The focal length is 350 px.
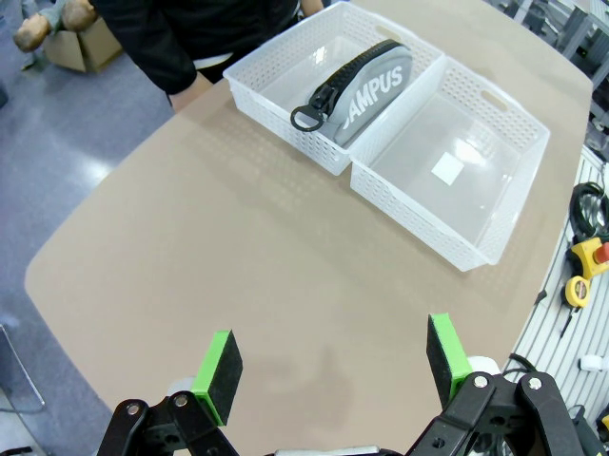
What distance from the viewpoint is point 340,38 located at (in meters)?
0.58

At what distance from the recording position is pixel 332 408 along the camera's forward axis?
35.9cm

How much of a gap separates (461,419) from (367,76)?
458mm

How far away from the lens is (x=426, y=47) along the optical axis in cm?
49.5

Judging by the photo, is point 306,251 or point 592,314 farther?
point 592,314

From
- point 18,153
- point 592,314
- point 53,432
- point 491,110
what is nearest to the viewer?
point 491,110

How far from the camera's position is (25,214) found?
135.8cm

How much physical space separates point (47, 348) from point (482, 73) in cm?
178.9

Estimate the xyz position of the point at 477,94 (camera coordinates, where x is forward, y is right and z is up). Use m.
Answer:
(0.492, 0.281, 0.231)

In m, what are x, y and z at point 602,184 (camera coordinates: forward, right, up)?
(0.660, 0.775, 0.129)

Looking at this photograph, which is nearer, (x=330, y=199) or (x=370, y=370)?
(x=370, y=370)

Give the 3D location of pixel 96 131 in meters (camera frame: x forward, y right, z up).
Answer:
(1.560, -1.128, 0.550)

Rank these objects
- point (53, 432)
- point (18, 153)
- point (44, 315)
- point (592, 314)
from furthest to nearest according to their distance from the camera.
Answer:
point (18, 153), point (53, 432), point (592, 314), point (44, 315)

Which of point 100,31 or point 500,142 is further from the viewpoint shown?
point 100,31

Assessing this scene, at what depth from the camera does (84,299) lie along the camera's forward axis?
15.06 inches

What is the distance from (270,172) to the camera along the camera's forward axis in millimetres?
466

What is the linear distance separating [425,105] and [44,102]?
2285 mm

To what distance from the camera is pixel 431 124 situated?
0.51 meters

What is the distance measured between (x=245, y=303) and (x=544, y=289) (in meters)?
0.57

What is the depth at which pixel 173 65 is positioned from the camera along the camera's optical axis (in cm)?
54.3

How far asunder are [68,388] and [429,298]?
144.9cm

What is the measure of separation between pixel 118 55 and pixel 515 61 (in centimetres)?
219.2

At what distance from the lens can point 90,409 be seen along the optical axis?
1.07 metres
